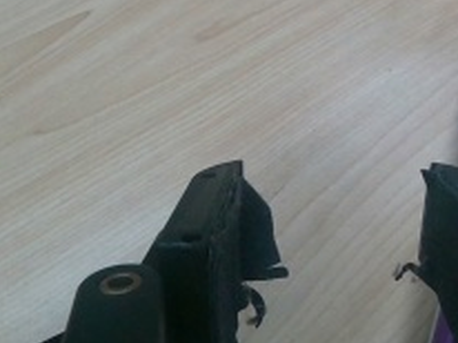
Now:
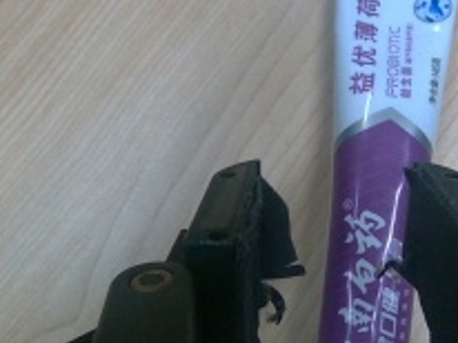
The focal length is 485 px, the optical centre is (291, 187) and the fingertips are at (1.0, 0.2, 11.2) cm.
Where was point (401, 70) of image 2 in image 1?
out of view
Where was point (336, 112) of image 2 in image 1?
out of view
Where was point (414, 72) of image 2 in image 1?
out of view
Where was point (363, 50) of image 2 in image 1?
out of view
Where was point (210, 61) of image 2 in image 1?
[363, 115]
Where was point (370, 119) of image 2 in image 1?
out of view
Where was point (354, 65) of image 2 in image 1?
out of view
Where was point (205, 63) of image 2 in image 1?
[359, 116]
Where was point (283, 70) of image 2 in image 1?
[423, 134]
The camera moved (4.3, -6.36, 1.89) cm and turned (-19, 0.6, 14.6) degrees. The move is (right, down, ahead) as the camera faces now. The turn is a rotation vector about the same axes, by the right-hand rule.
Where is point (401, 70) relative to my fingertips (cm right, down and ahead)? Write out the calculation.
Match in image 1: out of view, so can't triangulate
Depth ≈ 15.8 cm
Right of the camera = (x − centre x) × depth / focal length = (401 − 291) × 15.8 / 485 = 3.6 cm
Down from the camera = (y − centre y) × depth / focal length = (70 − 187) × 15.8 / 485 = -3.8 cm
From the fingertips = (right, down, depth) − fingertips = (3.6, -3.8, 15.8) − (1.0, 0.2, 11.2) = (2.6, -4.0, 4.6) cm
Between the fingers? no
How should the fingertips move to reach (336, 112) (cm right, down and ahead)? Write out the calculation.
Match in image 1: out of view, so can't triangulate
Depth ≈ 16.0 cm
Right of the camera = (x − centre x) × depth / focal length = (336 − 291) × 16.0 / 485 = 1.5 cm
Down from the camera = (y − centre y) × depth / focal length = (112 − 187) × 16.0 / 485 = -2.5 cm
From the fingertips = (right, down, depth) − fingertips = (1.5, -2.5, 16.0) − (1.0, 0.2, 11.2) = (0.5, -2.7, 4.8) cm
Between the fingers? no
